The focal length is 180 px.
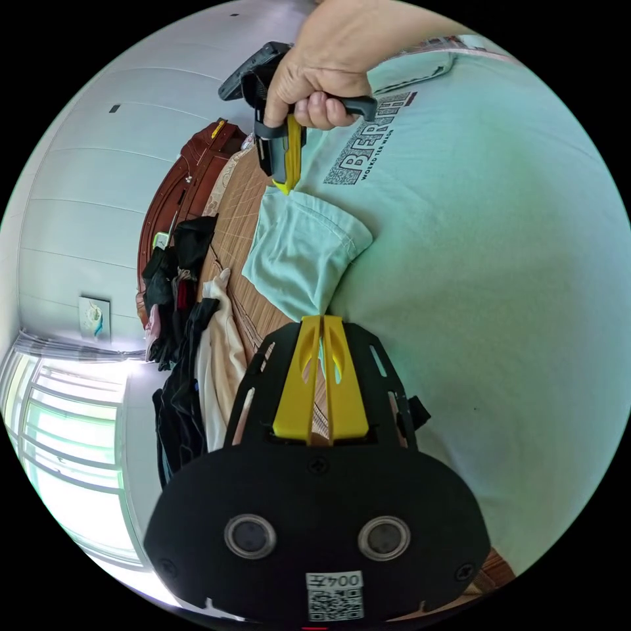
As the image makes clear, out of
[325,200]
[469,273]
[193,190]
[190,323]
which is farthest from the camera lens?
[193,190]

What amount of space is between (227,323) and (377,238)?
36.2 cm

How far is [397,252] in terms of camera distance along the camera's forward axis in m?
0.147

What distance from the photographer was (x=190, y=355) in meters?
0.389

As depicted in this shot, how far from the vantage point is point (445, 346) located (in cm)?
11.0

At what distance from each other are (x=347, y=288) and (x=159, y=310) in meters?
1.361

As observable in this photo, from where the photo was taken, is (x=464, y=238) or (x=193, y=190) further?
(x=193, y=190)

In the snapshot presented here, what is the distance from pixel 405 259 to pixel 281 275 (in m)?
0.160

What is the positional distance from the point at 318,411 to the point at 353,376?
0.425 feet

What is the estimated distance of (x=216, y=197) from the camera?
1286 mm

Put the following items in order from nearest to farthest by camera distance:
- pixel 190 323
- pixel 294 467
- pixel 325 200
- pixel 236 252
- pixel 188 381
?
pixel 294 467, pixel 325 200, pixel 188 381, pixel 236 252, pixel 190 323

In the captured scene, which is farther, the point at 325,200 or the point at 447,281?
the point at 325,200

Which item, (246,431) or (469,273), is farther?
(469,273)

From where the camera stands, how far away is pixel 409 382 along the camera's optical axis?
0.409 ft

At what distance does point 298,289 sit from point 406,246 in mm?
129

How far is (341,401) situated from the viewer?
0.072m

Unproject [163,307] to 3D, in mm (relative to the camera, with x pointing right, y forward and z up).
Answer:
(-1071, 1006, 101)

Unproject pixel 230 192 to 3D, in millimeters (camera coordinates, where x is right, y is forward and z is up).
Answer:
(-604, 995, 872)

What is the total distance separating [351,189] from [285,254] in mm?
125

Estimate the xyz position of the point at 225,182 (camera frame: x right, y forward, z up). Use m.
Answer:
(-0.824, 1.236, 1.225)

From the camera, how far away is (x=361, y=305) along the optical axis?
16.6 cm

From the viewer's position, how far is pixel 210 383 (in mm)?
345

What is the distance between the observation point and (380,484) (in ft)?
0.131
